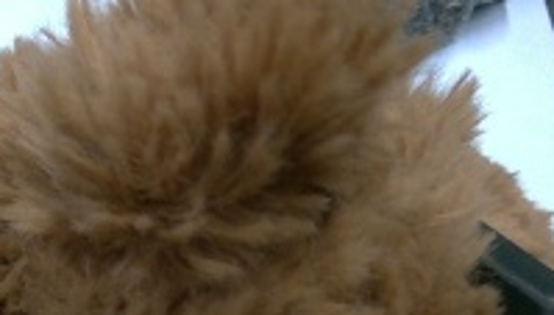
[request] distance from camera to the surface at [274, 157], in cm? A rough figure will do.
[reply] 8 centimeters.
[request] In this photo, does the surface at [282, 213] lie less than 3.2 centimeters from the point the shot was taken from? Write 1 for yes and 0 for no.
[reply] 0
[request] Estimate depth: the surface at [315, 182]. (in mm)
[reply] 79 millimeters, roughly.
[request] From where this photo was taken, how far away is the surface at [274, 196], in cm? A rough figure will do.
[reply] The depth is 8 centimeters.
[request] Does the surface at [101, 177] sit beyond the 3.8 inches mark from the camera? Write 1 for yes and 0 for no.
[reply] 0
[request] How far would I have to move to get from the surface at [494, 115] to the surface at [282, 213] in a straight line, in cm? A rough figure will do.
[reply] Estimated: 22 centimeters.
